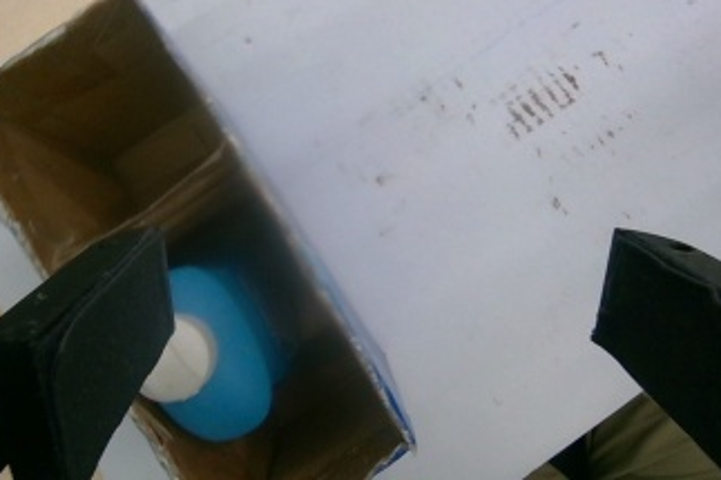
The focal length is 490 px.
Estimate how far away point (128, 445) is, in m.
0.365
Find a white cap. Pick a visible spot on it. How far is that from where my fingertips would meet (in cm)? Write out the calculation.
Where the fingertips would meet: pixel (379, 240), depth ≈ 11.2 cm
White cap: pixel (181, 373), depth ≈ 18.2 cm
Ahead = object depth - fingertip depth = 18.2 - 11.2 = 7.0 cm
Right of the fingertips ≈ -6.8 cm
Down from the fingertips ≈ 5.5 cm
Total distance = √(ahead² + right² + down²) = √(7.0² + (-6.8)² + 5.5²) = 11.2 cm
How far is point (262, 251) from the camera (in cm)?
37.1
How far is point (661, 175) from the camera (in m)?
0.393
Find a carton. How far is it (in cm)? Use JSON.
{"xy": [103, 152], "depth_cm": 35.4}
